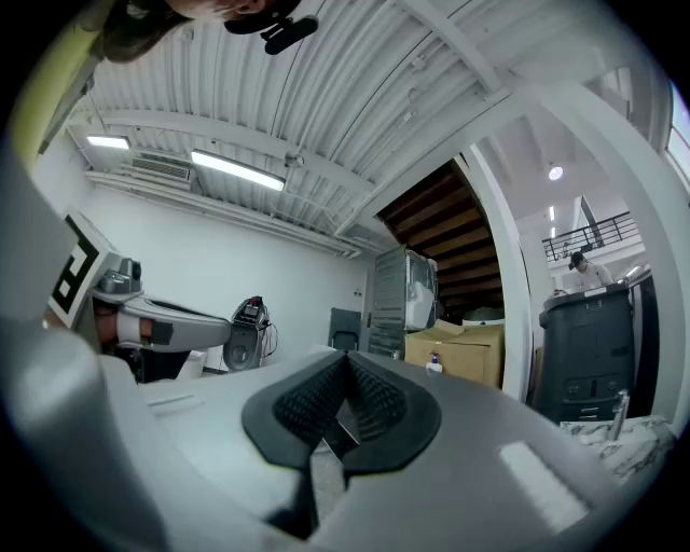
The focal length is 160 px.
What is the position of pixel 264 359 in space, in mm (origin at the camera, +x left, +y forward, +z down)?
(1309, 2240, 1380)

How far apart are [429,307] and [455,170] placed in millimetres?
1406

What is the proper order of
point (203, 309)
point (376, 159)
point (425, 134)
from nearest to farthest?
point (425, 134), point (376, 159), point (203, 309)

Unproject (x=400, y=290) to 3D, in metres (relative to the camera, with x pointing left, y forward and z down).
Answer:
(-0.498, 1.474, 0.168)

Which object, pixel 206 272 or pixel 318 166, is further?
pixel 206 272

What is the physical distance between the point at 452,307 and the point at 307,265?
275.2 centimetres

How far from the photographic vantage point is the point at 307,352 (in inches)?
101.26

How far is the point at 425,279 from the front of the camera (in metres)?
1.575

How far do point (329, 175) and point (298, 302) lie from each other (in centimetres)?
202.0

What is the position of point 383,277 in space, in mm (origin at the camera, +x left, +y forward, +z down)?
(-390, 1734, 54)

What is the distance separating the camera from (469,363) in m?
0.584

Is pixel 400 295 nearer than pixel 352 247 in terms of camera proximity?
Yes

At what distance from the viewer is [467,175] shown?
134.9 cm

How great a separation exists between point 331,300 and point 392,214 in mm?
1850

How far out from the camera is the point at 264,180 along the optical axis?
1.535 metres

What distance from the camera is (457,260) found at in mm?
1999

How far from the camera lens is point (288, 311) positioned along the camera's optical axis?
2.586m

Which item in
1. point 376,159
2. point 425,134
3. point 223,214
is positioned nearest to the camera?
point 425,134

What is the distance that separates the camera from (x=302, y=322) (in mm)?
2655

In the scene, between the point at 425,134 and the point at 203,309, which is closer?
the point at 425,134

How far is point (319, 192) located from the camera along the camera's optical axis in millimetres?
2163

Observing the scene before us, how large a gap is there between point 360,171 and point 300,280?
6.488 feet

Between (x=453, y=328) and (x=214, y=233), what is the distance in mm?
3423
